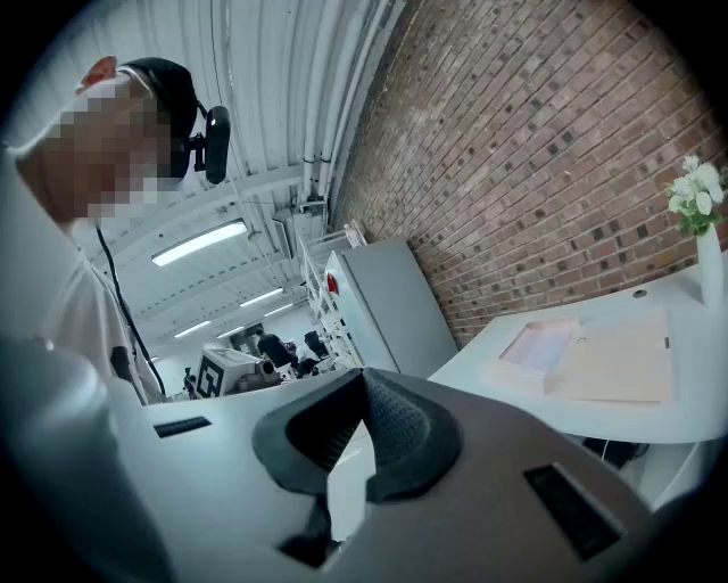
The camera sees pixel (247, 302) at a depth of 3535 mm.
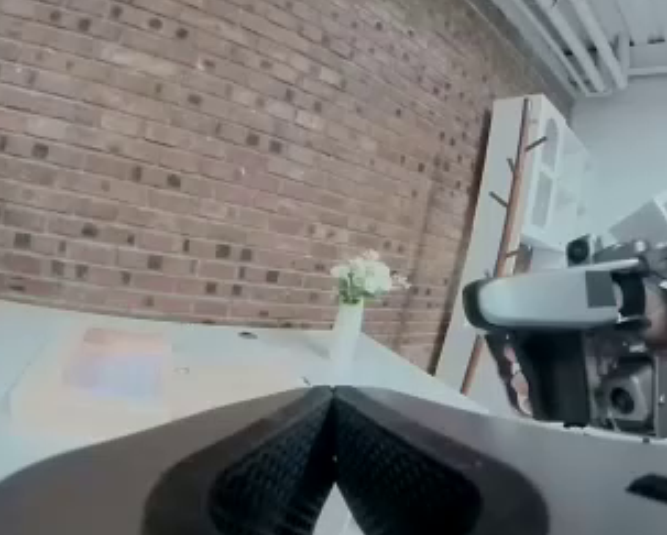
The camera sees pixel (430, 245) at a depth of 1480 mm.
